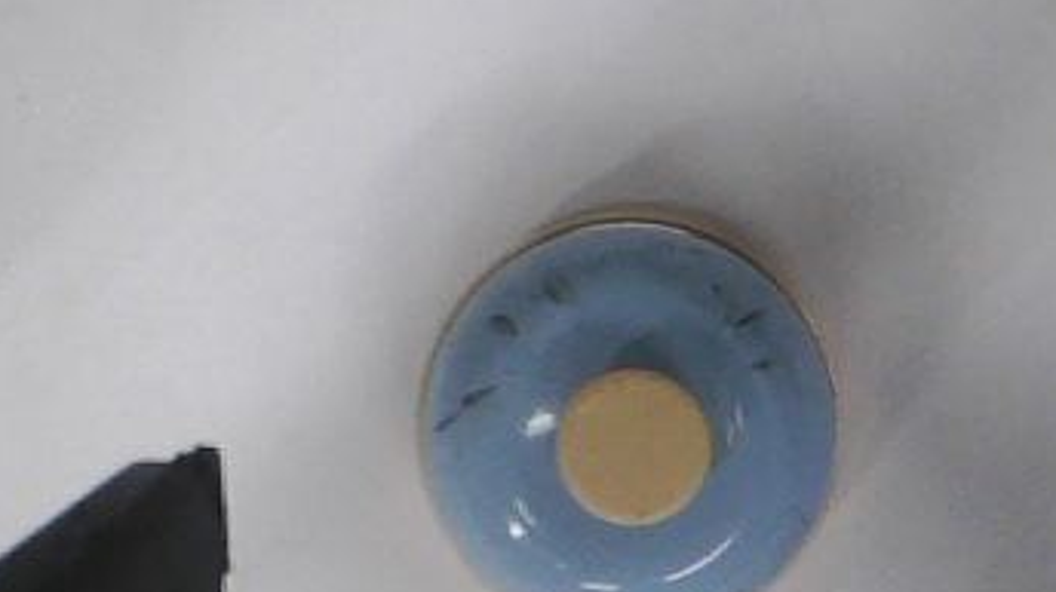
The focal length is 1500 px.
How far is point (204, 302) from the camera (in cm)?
22.9
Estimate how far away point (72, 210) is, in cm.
23.0
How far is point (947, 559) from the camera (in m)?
0.227
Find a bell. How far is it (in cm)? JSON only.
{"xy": [630, 449], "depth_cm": 19.1}
